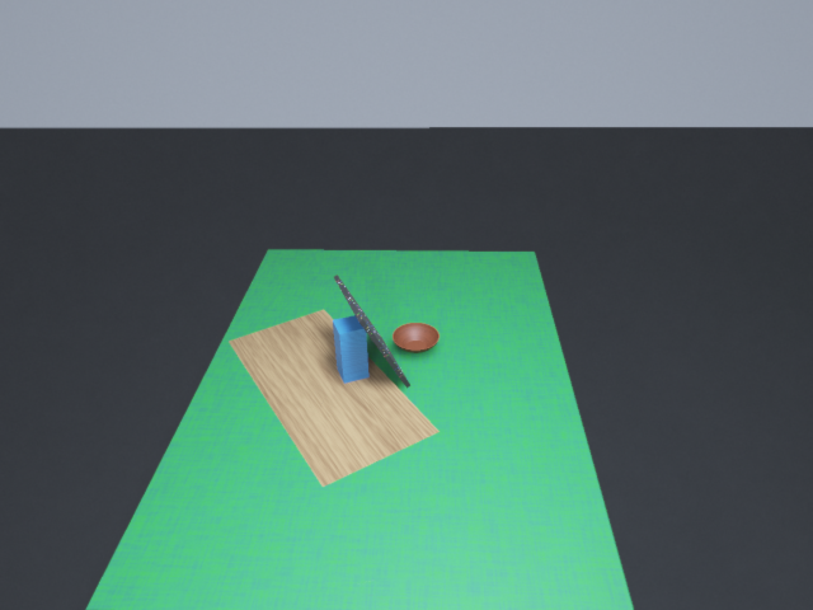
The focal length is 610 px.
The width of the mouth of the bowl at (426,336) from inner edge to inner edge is 8.4 centimeters.
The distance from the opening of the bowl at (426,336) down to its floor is 2.4 centimeters.
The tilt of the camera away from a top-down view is 57°.
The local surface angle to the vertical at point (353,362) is 0°.
